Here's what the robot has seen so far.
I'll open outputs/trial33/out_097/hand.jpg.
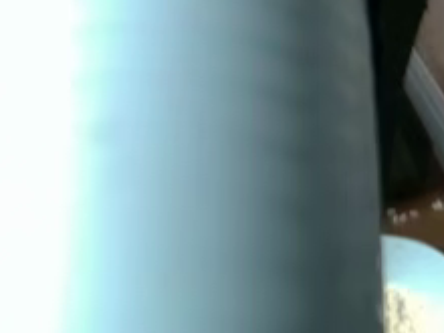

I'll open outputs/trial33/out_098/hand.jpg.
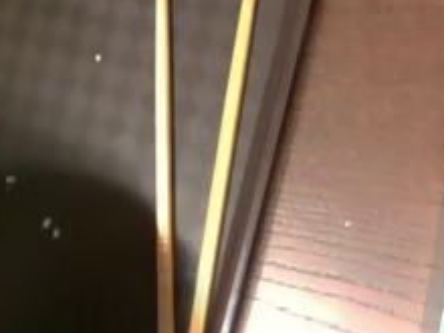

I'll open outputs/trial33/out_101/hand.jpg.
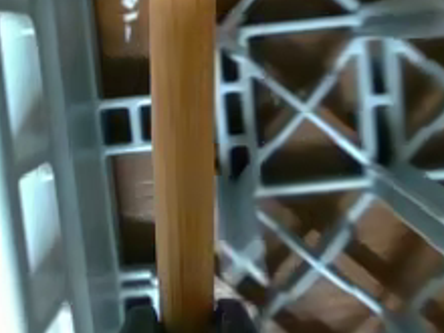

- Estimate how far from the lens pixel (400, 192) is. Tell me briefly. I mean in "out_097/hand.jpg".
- Around 53.5 cm.
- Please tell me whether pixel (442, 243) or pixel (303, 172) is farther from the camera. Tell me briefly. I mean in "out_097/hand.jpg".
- Pixel (442, 243) is the farther one.
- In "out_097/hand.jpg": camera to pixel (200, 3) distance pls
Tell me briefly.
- Estimated at 7.6 cm.
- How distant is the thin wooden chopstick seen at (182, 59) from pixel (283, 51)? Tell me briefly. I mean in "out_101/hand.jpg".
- About 14.6 cm apart.
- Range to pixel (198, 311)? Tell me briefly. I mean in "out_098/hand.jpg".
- 33.4 cm, roughly.
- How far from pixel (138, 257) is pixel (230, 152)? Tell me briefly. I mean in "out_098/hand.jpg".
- Around 7.5 cm.
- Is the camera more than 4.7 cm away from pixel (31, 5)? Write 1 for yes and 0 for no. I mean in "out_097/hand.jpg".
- 1
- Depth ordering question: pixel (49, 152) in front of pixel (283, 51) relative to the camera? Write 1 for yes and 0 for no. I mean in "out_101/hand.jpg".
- 1
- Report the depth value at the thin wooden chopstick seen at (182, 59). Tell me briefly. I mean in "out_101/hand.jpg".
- Looks like 8.4 cm.
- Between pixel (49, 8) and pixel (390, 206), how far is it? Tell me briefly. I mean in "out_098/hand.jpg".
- They're about 20.6 cm apart.
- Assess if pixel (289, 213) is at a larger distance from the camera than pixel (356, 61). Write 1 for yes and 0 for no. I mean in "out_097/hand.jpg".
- 0
